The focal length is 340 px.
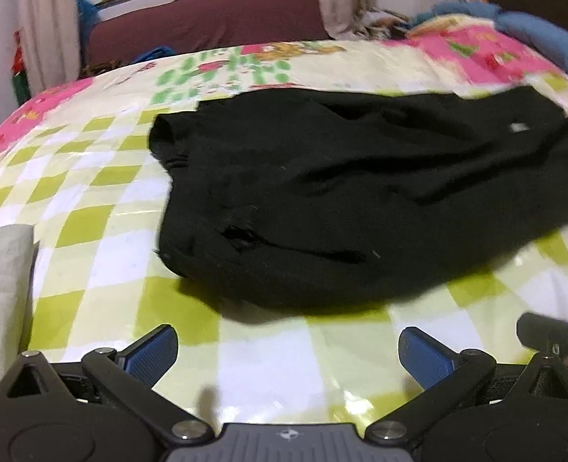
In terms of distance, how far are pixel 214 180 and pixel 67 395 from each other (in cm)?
26.6

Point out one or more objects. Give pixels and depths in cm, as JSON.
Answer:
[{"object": "checked bedspread", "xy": [102, 215], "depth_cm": 31.8}]

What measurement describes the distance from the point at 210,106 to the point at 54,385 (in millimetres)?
459

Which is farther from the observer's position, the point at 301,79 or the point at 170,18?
the point at 170,18

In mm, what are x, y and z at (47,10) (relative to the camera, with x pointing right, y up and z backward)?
(-1566, 1502, -1497)

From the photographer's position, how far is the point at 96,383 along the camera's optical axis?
7.5 centimetres

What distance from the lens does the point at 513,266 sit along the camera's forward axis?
0.781 ft

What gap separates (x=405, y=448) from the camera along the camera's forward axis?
0.05 m

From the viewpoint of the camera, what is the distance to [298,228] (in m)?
0.26

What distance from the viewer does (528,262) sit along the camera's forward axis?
9.39 inches

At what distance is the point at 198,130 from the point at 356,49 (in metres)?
0.72

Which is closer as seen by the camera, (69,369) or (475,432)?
(475,432)

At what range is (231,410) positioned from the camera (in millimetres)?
169

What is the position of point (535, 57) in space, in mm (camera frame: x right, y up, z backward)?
(670, 481, -642)

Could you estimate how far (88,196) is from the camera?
0.35 metres

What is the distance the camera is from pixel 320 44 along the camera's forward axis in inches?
41.13

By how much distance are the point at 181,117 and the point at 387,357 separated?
394 mm

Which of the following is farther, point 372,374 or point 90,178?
point 90,178
